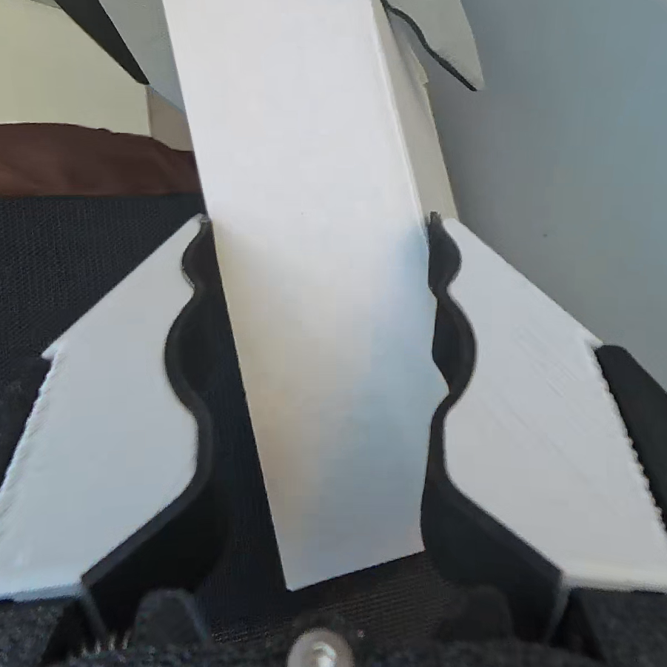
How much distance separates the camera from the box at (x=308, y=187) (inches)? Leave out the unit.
5.6
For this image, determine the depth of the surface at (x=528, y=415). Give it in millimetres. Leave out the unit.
84
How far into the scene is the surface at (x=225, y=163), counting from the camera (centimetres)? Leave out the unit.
14.1
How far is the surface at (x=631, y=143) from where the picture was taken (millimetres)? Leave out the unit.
204
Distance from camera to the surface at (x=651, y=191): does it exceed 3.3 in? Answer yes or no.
yes
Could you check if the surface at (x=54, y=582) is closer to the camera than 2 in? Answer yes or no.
no
